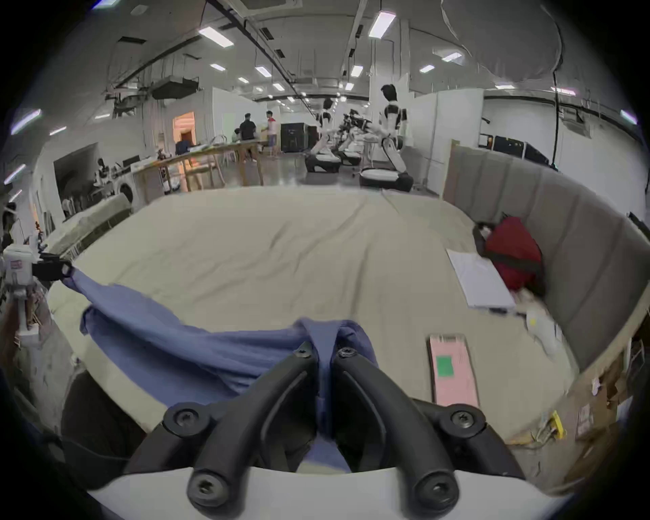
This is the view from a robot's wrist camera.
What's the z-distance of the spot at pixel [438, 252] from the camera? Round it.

Around 49 centimetres.

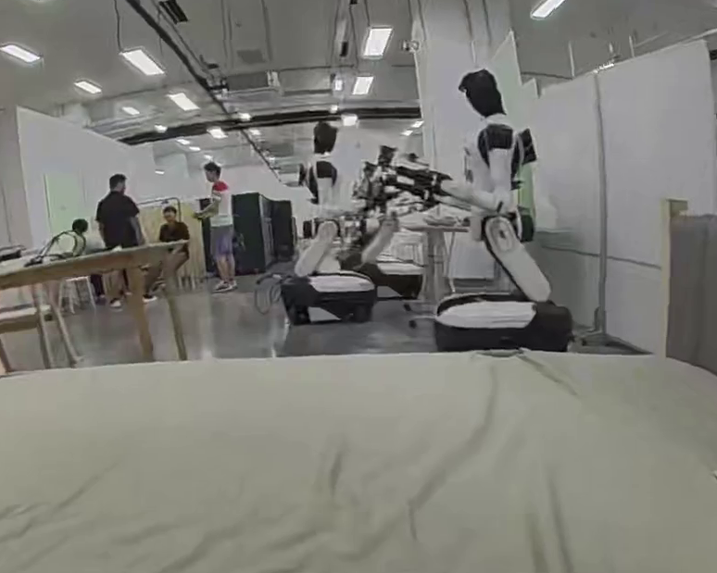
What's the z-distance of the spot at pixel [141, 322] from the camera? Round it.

Around 195 centimetres.

